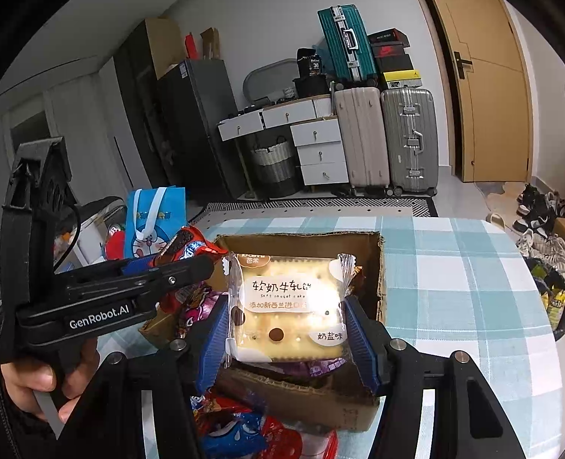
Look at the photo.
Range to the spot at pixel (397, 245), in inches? 15.0
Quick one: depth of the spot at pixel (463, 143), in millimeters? 1471
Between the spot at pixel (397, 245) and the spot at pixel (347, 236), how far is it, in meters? 0.197
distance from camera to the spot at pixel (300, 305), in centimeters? 11.0
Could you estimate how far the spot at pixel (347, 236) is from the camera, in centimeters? 24.4
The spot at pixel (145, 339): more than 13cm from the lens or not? Yes.
